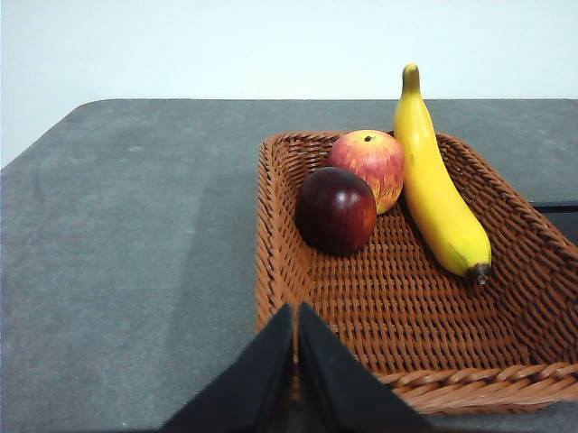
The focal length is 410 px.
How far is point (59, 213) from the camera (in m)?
0.381
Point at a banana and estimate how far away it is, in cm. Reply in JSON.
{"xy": [456, 238], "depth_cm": 29.1}
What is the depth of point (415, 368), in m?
0.240
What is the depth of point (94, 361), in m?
0.248
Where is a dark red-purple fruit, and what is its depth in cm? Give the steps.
Location: (336, 214)
Opposite edges: (322, 250), (348, 171)
Size in the image = sqrt((348 - 322)^2 + (250 - 171)^2) = 83 px
True size: about 6.3 cm
Distance = focal length * true size / size in the image = 410 * 6.3 / 83 = 31.1 cm
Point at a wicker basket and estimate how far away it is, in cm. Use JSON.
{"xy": [458, 347], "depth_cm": 25.4}
